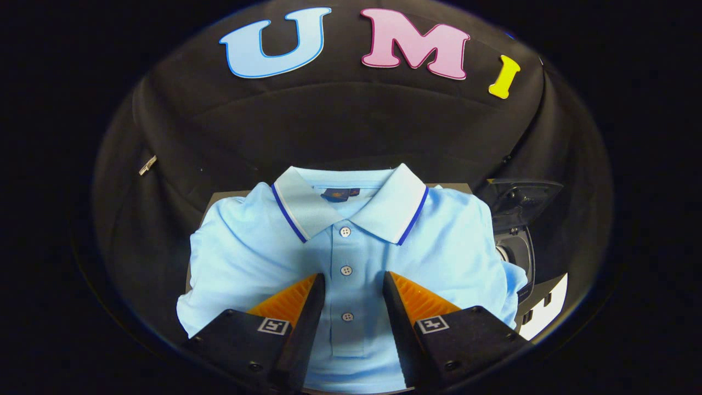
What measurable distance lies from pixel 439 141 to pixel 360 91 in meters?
0.396

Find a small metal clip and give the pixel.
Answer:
[147,164]

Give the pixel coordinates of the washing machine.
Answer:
[521,258]

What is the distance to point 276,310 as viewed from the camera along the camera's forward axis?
80 mm

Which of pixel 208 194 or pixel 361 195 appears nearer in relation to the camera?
pixel 361 195

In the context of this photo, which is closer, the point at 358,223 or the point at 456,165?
the point at 358,223

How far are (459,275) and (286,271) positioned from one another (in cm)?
15.6

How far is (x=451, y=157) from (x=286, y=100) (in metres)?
0.731

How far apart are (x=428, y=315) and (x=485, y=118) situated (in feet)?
2.787

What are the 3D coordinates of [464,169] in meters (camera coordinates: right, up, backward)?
(0.581, 0.218, -0.805)

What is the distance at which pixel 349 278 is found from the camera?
0.136 metres

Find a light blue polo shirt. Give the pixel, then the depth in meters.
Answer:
(351, 258), 0.146 meters

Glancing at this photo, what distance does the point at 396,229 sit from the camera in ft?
0.508

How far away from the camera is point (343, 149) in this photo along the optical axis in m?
0.637

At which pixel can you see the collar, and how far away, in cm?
[349,200], 18.5 cm

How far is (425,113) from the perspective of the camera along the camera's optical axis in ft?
1.710

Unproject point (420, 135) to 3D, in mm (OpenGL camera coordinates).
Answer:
(254, 307, -612)

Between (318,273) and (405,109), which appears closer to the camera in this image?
(318,273)

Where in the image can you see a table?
(220, 196)

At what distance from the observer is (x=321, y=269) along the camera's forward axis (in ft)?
0.466

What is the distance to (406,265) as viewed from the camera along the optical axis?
14.1cm

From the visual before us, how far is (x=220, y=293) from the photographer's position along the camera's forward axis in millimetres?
114
